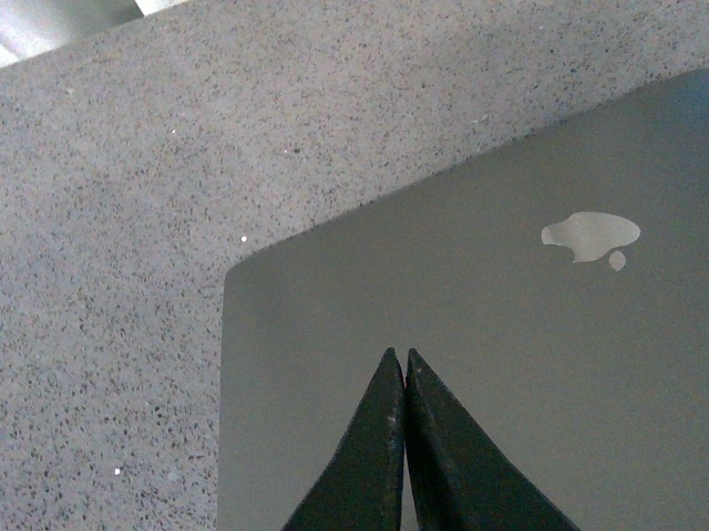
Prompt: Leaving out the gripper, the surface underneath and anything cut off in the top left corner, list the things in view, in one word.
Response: Laptop

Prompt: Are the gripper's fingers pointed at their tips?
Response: Yes, both fingers narrow to a point.

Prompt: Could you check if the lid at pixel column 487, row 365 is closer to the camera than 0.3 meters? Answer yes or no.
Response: yes

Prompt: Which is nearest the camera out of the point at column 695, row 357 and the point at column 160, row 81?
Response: The point at column 695, row 357 is nearer.

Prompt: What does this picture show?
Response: A dark grey closed laptop with a pale logo lies on a speckled grey surface, with two dark gripper fingers reaching in from the bottom.

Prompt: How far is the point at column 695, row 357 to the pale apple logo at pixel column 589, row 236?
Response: 0.073 meters or so.

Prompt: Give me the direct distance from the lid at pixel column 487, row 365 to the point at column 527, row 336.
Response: 0.024 meters

